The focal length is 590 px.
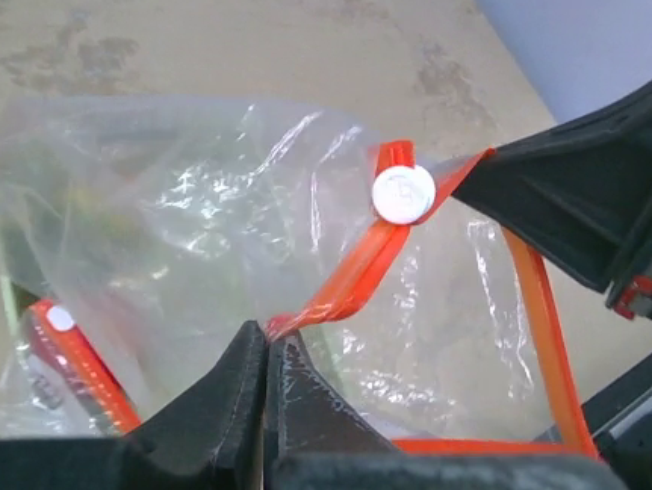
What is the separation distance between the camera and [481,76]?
2.535ft

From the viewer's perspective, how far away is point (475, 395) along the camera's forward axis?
572mm

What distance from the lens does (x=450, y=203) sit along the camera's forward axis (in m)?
0.657

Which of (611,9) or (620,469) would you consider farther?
(611,9)

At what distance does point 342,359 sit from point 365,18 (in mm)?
434

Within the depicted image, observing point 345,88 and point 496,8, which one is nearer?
point 345,88

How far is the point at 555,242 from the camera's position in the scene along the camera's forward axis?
247 mm

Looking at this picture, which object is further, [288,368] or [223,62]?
[223,62]

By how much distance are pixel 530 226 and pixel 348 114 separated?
1.408 feet

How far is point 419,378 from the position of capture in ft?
1.819

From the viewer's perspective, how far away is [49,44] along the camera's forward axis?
53.9 centimetres

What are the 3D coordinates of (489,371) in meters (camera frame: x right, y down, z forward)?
(0.161, 0.124, 0.589)

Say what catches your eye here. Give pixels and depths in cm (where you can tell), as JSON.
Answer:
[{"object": "orange-red strip", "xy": [348, 288]}, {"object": "table", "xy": [189, 0], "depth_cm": 62.8}, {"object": "bag", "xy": [189, 227]}]

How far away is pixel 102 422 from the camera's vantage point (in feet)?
1.064

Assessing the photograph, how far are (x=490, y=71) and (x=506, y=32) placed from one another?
0.118 meters

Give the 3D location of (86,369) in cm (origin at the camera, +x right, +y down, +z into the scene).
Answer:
(-13.3, 6.9, 32.2)

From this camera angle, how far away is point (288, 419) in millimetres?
84

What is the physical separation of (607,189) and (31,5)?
0.548 m
